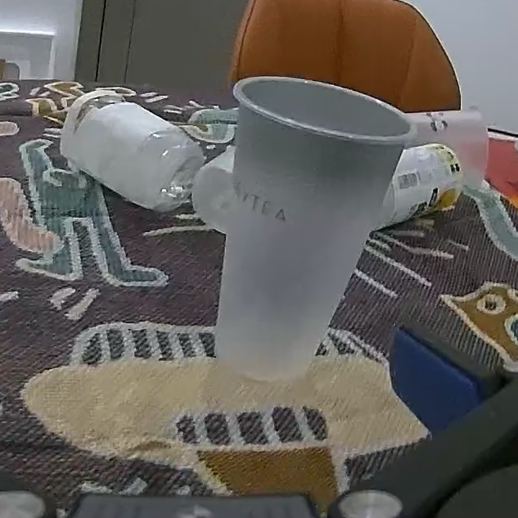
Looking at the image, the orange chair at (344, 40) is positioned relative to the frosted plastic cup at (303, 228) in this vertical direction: up.
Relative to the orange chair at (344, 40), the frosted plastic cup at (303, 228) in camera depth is closer.
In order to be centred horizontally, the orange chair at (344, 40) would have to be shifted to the left.
